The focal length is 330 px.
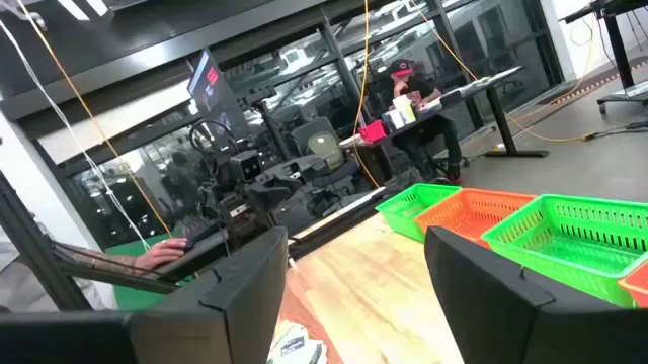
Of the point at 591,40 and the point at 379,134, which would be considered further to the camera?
the point at 591,40

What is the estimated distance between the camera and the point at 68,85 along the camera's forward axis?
2640 millimetres

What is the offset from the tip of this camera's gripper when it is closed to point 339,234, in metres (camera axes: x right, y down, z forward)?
(0.014, 0.111, 0.707)

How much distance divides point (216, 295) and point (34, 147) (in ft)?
11.484

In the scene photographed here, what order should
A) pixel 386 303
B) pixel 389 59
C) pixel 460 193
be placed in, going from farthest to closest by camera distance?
1. pixel 389 59
2. pixel 460 193
3. pixel 386 303

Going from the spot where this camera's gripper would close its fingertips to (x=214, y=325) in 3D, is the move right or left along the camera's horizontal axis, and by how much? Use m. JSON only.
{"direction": "left", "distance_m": 0.030}

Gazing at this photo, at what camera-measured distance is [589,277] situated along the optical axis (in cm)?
27.6

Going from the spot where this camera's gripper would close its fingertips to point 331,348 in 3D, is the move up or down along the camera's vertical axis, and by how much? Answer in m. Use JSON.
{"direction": "down", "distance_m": 0.192}

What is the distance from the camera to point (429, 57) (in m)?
3.824

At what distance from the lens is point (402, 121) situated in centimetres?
265.9

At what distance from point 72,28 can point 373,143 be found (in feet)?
8.527

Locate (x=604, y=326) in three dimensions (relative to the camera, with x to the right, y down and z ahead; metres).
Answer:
(0.038, 0.020, 0.045)

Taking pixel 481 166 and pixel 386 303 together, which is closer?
pixel 386 303

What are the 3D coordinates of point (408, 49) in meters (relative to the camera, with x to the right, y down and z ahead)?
(0.899, -1.517, 3.741)

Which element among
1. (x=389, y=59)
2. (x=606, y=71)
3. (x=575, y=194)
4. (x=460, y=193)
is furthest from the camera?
(x=606, y=71)

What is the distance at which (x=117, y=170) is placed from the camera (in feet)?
9.451

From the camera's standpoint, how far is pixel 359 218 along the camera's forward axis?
0.841m

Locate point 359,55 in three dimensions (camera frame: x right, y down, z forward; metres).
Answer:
(0.326, -1.368, 3.542)

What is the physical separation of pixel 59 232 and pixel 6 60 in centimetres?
135.9

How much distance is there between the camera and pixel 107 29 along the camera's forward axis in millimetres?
2695

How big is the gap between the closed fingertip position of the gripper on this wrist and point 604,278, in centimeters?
26.7

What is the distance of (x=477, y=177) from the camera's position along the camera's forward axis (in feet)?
9.994

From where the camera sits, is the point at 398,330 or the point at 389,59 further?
the point at 389,59

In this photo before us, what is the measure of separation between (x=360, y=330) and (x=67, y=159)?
10.665 ft

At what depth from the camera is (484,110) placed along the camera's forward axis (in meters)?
4.290

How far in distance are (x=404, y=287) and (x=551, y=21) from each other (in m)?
4.940

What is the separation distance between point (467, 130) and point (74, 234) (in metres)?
4.316
